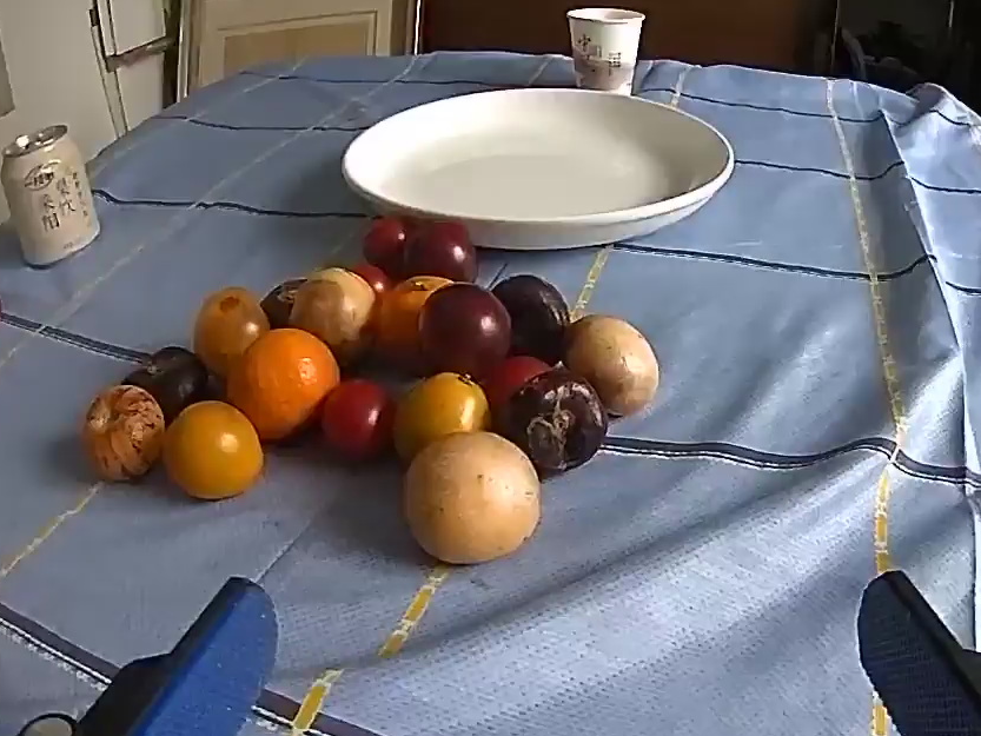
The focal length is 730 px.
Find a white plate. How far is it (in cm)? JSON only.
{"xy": [530, 167], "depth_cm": 50.5}
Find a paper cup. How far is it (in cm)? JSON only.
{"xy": [602, 34], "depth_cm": 61.9}
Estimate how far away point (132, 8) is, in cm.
134.2
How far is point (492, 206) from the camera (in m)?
0.449
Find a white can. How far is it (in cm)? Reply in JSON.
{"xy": [46, 178], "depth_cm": 38.8}
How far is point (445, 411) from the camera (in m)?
0.260
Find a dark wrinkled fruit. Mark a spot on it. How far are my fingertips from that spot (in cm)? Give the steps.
Where the fingertips would meet: at (577, 578), depth: about 12.9 cm
Dark wrinkled fruit: at (550, 417), depth: about 26.1 cm
Forward = object depth - fingertip depth = 26.1 - 12.9 = 13.2 cm
Right of the fingertips: about -0.9 cm
Down from the fingertips: about -2.2 cm
Straight-line distance = sqrt(forward^2 + right^2 + down^2) = sqrt(13.2^2 + (-0.9)^2 + (-2.2)^2) = 13.4 cm
